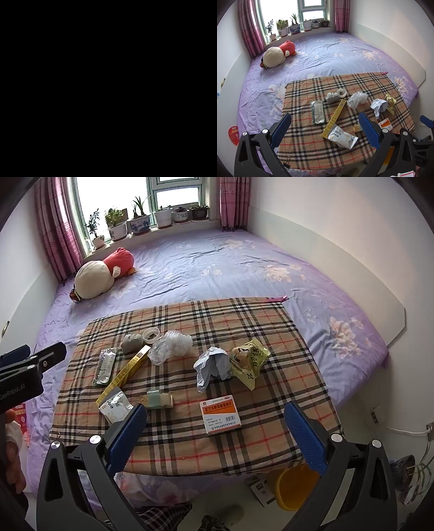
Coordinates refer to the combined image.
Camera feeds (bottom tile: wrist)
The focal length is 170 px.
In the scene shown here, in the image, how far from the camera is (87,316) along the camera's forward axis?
0.761 metres

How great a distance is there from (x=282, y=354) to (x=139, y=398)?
0.276 m

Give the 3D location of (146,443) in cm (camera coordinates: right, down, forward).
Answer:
(-10.6, 13.1, 21.2)

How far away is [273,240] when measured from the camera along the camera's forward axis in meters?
1.229

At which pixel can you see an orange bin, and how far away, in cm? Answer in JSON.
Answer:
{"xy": [294, 487], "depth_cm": 55.7}

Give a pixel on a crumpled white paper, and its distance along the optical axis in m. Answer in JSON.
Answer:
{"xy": [213, 366], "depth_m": 0.261}

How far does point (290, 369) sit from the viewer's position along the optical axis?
28.6cm

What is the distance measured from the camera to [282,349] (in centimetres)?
31.4

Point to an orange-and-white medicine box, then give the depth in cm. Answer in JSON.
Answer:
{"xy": [221, 417], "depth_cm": 22.3}

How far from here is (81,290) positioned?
2.517 ft

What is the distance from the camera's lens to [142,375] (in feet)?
0.939

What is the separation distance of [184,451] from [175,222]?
191.9 centimetres

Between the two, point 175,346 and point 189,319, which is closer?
point 175,346

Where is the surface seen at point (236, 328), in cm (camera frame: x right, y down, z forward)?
(4.2, -6.0, 35.2)

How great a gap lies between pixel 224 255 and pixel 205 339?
109.9 cm

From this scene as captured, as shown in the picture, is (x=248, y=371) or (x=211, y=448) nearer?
(x=211, y=448)

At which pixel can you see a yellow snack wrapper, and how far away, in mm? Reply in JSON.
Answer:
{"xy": [248, 361], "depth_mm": 248}

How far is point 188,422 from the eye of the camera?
23.4 centimetres

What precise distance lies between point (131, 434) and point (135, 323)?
1.194 ft

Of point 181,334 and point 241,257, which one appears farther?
point 241,257

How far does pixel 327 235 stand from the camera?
28.67 inches

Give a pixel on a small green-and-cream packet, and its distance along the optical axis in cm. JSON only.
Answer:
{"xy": [160, 399], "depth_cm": 23.3}
